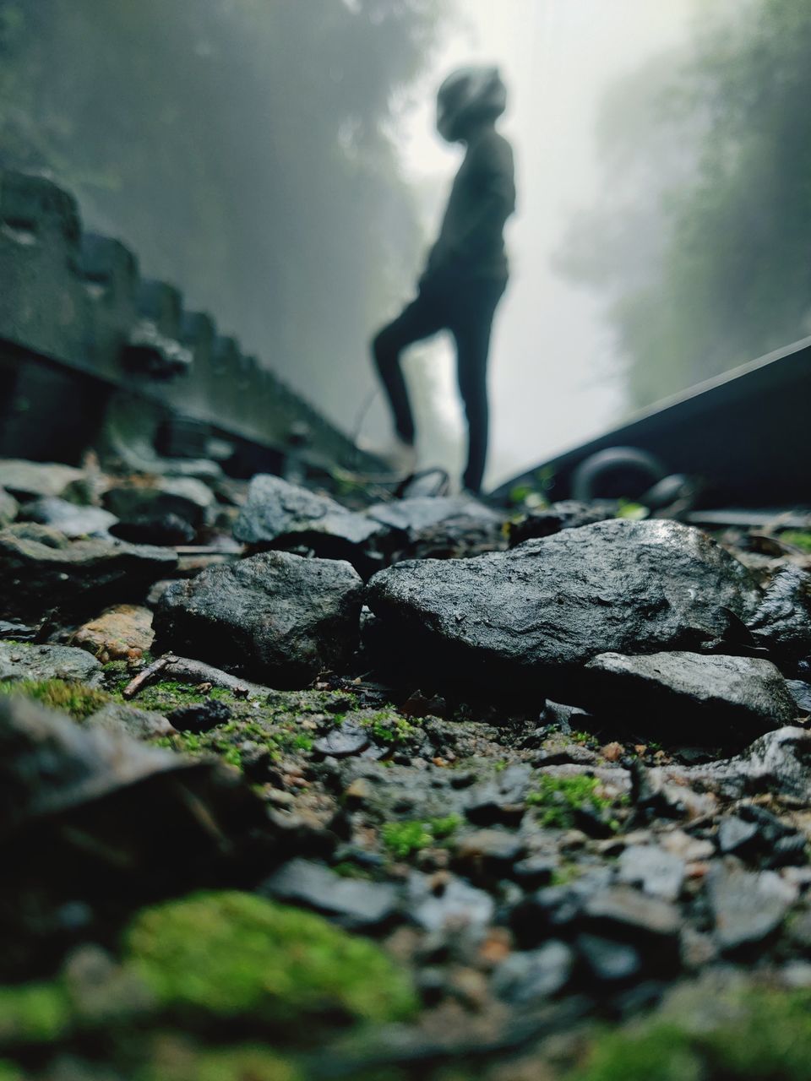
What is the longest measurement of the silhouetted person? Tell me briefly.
163 centimeters, roughly.
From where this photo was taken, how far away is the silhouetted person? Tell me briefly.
Around 254 centimeters.
